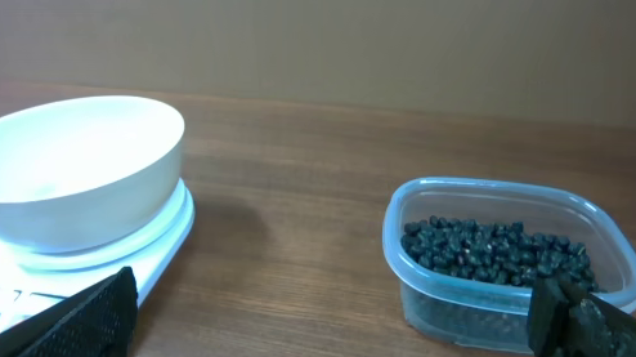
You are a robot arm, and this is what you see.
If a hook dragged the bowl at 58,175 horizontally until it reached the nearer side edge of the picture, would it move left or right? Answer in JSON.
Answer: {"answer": "left"}
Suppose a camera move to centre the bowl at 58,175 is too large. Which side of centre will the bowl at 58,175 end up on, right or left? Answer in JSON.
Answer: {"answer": "right"}
